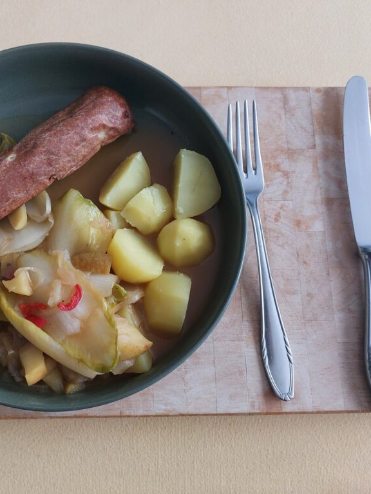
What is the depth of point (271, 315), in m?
0.31
